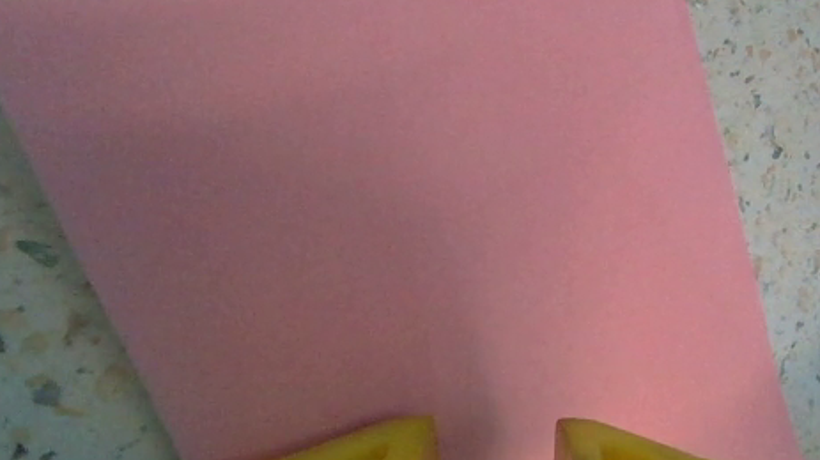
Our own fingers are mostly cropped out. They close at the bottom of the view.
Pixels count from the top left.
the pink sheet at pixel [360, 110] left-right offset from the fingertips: Left: 1.7 centimetres.
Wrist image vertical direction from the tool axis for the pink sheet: Up.
